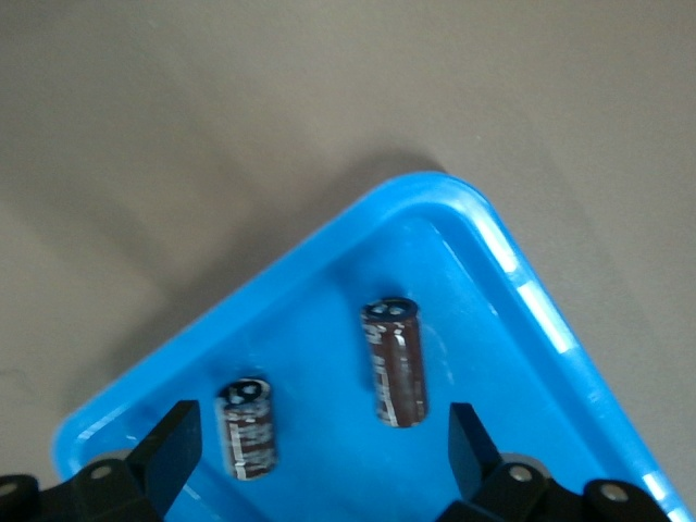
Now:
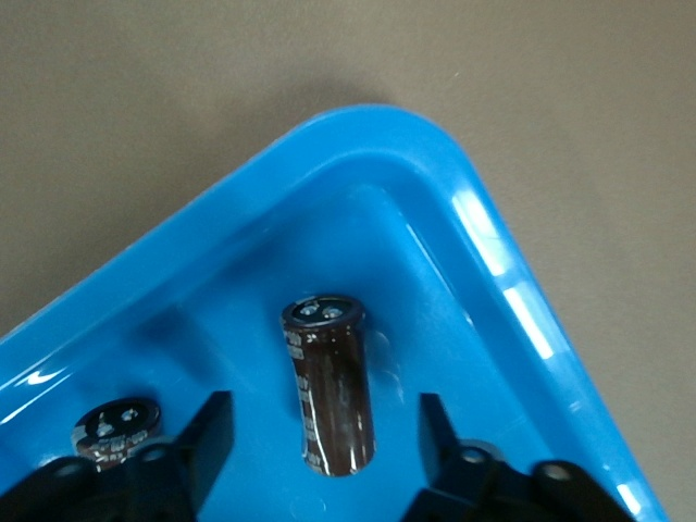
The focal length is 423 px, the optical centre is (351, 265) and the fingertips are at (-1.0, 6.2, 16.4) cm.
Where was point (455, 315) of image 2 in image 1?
[484, 309]
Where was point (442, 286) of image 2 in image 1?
[473, 288]
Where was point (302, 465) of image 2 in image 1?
[376, 420]
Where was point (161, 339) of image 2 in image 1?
[270, 334]
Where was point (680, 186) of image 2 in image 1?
[649, 206]
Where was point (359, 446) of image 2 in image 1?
[417, 405]
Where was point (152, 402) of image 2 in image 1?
[263, 380]
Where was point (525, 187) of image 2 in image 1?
[533, 213]
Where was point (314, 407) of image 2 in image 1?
[386, 378]
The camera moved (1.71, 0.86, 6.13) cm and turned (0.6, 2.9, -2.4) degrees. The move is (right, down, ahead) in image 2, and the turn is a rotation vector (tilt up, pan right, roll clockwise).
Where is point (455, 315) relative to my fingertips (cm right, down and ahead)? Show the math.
Match in image 1: (484, 309)
Lens distortion: small
Corrected for the turn = (484, 309) rotated by (-0.6, -2.9, 2.4) degrees = (459, 318)
Parallax in x = 459 - 455 = 4 px, too small to triangulate
Estimated depth ≈ 16.7 cm
Right of the camera = (x - centre x) × depth / focal length = (455 - 351) × 16.7 / 423 = 4.1 cm
Down from the camera = (y - centre y) × depth / focal length = (315 - 265) × 16.7 / 423 = 2.0 cm
From the fingertips = (right, down, depth) - fingertips = (4.1, 2.0, 16.7) - (-1.0, 6.2, 16.4) = (5.1, -4.2, 0.3) cm
Would the fingertips close on that exact spot? no
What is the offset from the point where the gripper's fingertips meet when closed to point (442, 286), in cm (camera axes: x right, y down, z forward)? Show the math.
Match in image 1: (473, 288)
Lens distortion: small
Corrected for the turn = (473, 288) rotated by (-0.6, -2.9, 2.4) degrees = (449, 297)
Parallax in y = 297 - 286 = 11 px
Pixels from centre = 297 - 265 = 32 px
Depth = (focal length × move down - pixels from centre × move ahead) / parallax = (423 × 0.86 - 32 × 6.13) / 11 = (363.78 - 196.16) / 11 = 167.62 / 11 = 15.2 cm
Right of the camera = (x - centre x) × depth / focal length = (442 - 351) × 15.2 / 423 = 3.3 cm
Down from the camera = (y - centre y) × depth / focal length = (286 - 265) × 15.2 / 423 = 0.8 cm
From the fingertips = (right, down, depth) - fingertips = (3.3, 0.8, 15.2) - (-1.0, 6.2, 16.4) = (4.3, -5.4, -1.2) cm
Would the fingertips close on that exact spot? no
